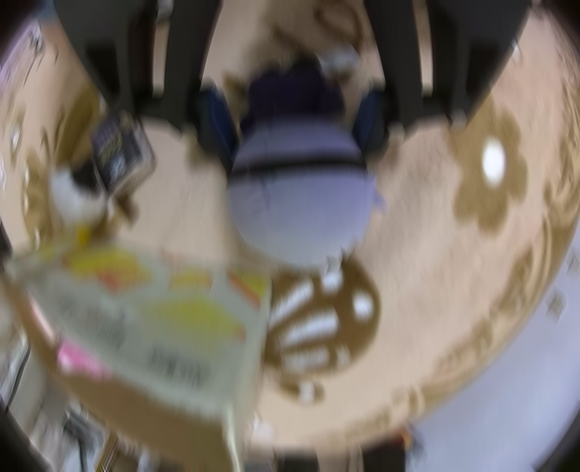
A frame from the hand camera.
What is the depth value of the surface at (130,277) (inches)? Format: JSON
{"answer_in": 4.4}
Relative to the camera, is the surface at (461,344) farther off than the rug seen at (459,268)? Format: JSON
{"answer": true}
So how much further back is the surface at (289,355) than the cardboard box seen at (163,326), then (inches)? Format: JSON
{"answer_in": 3.6}
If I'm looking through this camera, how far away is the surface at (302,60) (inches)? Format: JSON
{"answer_in": 3.6}
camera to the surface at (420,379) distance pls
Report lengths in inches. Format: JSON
{"answer_in": 7.6}
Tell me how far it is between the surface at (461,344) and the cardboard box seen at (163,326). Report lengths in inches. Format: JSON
{"answer_in": 11.1}
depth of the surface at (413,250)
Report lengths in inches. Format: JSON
{"answer_in": 5.8}
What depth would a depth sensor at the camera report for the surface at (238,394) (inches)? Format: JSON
{"answer_in": 2.4}
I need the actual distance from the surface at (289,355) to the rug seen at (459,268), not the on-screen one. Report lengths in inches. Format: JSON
{"answer_in": 6.5}
